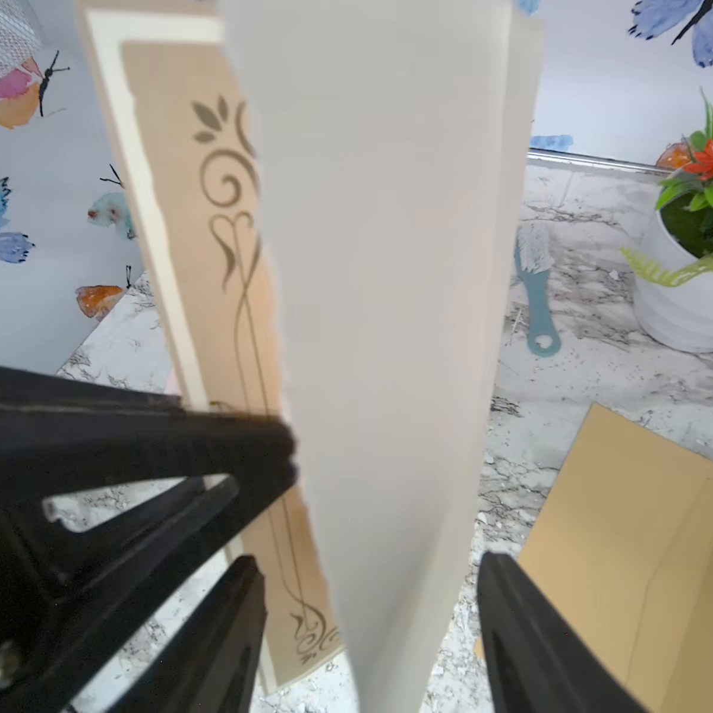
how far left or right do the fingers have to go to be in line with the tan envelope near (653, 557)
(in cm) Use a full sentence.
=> To line the gripper up with the tan envelope near (653, 557), it needs to move 21.9 cm right.
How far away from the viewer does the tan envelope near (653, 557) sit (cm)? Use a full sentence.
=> The distance between the lens and the tan envelope near (653, 557) is 30.1 cm.
